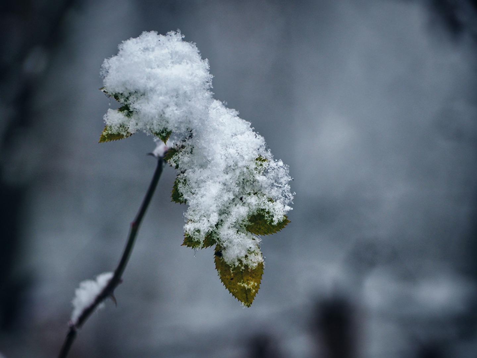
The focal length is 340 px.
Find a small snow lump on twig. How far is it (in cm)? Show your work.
Location: (88, 294)
Opposite edges: (71, 321), (106, 272)
Size in the image = √((106 − 71)² + (321 − 272)²) = 60 px
True size ≈ 2.1 cm
Distance from the camera = focal length × true size / size in the image = 340 × 2.1 / 60 = 11.9 cm
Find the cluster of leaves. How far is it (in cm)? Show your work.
Location: (253, 224)
Opposite edges: (103, 89), (259, 285)
Size in the image = √((259 − 103)² + (285 − 89)²) = 251 px
True size ≈ 9.5 cm
Distance from the camera = focal length × true size / size in the image = 340 × 9.5 / 251 = 12.9 cm
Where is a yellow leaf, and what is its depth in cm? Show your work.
Location: (239, 278)
Opposite edges: (215, 256), (256, 294)
Size in the image = √((256 − 215)² + (294 − 256)²) = 56 px
True size ≈ 2.1 cm
Distance from the camera = focal length × true size / size in the image = 340 × 2.1 / 56 = 12.8 cm
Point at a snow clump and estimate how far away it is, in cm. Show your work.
Location: (199, 146)
Opposite edges: (127, 41), (262, 260)
Size in the image = √((262 − 127)² + (260 − 41)²) = 257 px
True size ≈ 9.6 cm
Distance from the camera = focal length × true size / size in the image = 340 × 9.6 / 257 = 12.7 cm
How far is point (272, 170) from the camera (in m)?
0.132
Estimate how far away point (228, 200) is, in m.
0.129
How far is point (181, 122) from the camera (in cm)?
12.0
